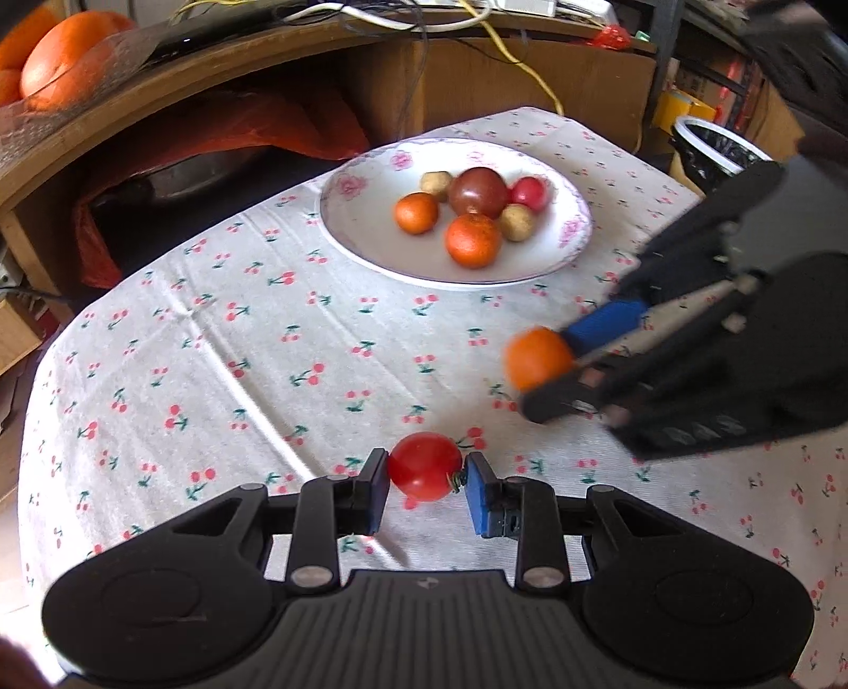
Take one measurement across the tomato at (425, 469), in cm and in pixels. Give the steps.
True span ≈ 2.7 cm
Opposite edges: (425, 432), (425, 502)
Span in the image = 502 − 432 = 70 px
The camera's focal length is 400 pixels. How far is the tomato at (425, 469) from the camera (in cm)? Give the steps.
Distance from the camera = focal length × true span ÷ span in the image = 400 × 2.7 ÷ 70 = 15.4 cm
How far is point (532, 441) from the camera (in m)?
0.175
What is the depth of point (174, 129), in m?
0.277
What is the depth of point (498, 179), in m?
0.233
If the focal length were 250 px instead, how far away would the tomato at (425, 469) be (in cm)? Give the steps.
Distance from the camera = focal length × true span ÷ span in the image = 250 × 2.7 ÷ 70 = 9.6 cm
